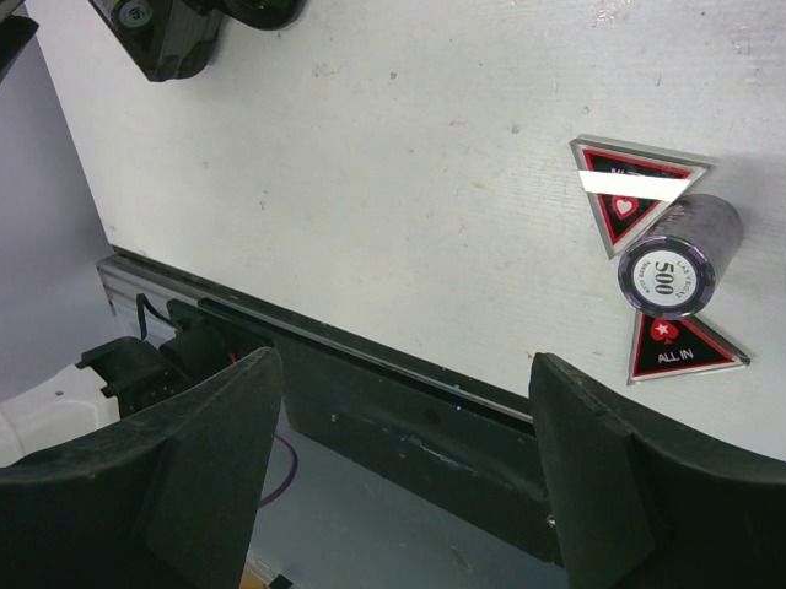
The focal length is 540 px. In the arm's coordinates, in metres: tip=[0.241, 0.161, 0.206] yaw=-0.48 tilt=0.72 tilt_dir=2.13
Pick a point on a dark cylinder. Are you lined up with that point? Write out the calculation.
Dark cylinder: at (673, 263)
Where the gripper would land if lowered vertically: (625, 182)
Gap right in the image ≈ 0.043 m
Gap up in the image ≈ -0.010 m
Image right, in the arm's axes = (cos(yaw), sin(yaw)) = (cos(-0.48), sin(-0.48)) = (0.887, -0.462)
Image up, in the arm's axes = (-sin(yaw), cos(yaw)) = (0.462, 0.887)
Move = gap right * image right + gap up * image up = 0.043 * (0.887, -0.462) + (-0.010) * (0.462, 0.887) = (0.034, -0.029) m
Target = tip + move = (0.241, 0.161) + (0.034, -0.029) = (0.275, 0.132) m
Length of the move = sqrt(0.034^2 + (-0.029)^2) = 0.045 m
Lined up (within 0.02 m)? 0.045 >= 0.02, so no
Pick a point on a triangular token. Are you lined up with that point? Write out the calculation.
Triangular token: at (677, 346)
Where the gripper would land if lowered vertically: (625, 182)
Gap right in the image ≈ 0.048 m
Gap up in the image ≈ -0.086 m
Image right, in the arm's axes = (cos(yaw), sin(yaw)) = (cos(-0.48), sin(-0.48)) = (0.887, -0.462)
Image up, in the arm's axes = (-sin(yaw), cos(yaw)) = (0.462, 0.887)
Move = gap right * image right + gap up * image up = 0.048 * (0.887, -0.462) + (-0.086) * (0.462, 0.887) = (0.003, -0.098) m
Target = tip + move = (0.241, 0.161) + (0.003, -0.098) = (0.244, 0.063) m
Length of the move = sqrt(0.003^2 + (-0.098)^2) = 0.098 m
Lined up (within 0.02 m)? 0.098 >= 0.02, so no
